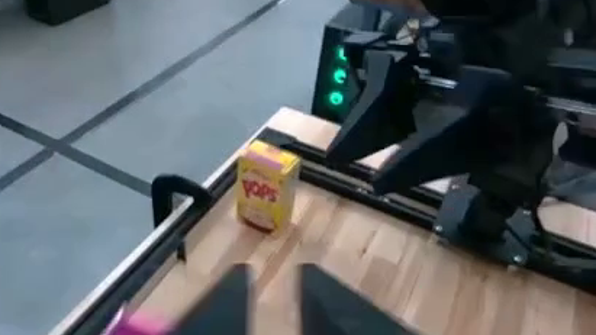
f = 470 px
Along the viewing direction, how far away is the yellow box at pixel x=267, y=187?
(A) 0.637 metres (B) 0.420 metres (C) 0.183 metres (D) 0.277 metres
(A)
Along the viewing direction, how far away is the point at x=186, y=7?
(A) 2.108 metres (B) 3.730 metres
(B)
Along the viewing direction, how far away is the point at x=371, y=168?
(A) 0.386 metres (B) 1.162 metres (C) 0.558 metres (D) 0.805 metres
(D)
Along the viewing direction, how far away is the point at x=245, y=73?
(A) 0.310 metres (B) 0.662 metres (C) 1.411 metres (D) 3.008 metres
(D)
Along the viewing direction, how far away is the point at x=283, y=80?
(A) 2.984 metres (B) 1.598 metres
(A)
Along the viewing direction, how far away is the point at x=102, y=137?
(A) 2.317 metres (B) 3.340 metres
(A)
